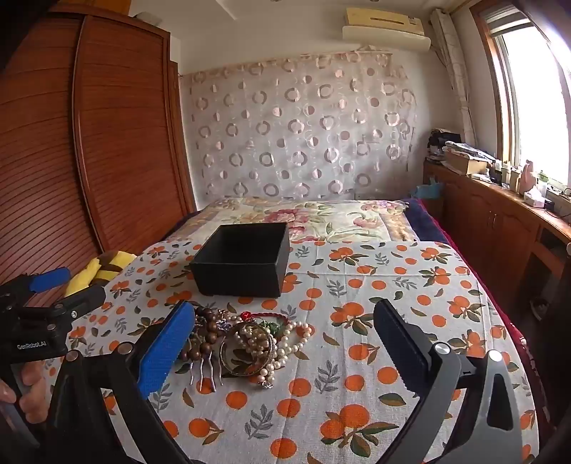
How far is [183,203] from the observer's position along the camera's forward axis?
4.536ft

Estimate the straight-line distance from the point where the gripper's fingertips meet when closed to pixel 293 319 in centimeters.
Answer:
14.2

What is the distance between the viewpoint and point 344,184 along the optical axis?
82.14 inches

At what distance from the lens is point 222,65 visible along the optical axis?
5.427 ft

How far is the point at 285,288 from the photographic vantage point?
0.310m

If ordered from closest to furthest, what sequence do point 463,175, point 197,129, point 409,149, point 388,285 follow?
point 388,285 < point 463,175 < point 409,149 < point 197,129

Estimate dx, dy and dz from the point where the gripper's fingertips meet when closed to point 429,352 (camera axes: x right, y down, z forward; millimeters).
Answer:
(52, 4, -70)

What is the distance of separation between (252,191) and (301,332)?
7.048ft

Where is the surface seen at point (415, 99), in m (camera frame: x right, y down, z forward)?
(1.270, -1.377, 1.524)

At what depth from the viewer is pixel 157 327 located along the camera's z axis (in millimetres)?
77

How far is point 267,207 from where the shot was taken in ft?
4.757

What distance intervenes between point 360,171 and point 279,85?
1.159 m

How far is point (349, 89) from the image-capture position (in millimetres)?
1630

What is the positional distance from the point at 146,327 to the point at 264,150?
2.060m

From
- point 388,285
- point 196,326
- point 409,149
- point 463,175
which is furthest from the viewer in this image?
point 409,149

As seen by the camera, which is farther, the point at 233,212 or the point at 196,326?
the point at 233,212

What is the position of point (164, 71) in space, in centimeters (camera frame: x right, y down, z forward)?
(-77.3, -108.6, 93.4)

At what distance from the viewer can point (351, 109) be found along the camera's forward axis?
1719 mm

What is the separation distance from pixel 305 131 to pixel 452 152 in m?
1.344

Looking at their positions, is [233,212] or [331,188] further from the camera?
[331,188]

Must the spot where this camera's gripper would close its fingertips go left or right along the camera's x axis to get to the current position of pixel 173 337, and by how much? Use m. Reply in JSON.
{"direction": "left", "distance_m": 0.050}

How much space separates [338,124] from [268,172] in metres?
0.842

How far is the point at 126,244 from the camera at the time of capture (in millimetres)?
877

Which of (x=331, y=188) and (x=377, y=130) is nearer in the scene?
(x=377, y=130)

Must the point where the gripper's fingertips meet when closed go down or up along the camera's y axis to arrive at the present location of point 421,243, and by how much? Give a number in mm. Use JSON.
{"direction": "up", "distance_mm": 31}

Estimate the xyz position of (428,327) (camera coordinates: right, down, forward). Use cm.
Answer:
(17.2, 10.4, 20.8)

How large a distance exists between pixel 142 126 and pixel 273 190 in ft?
4.858
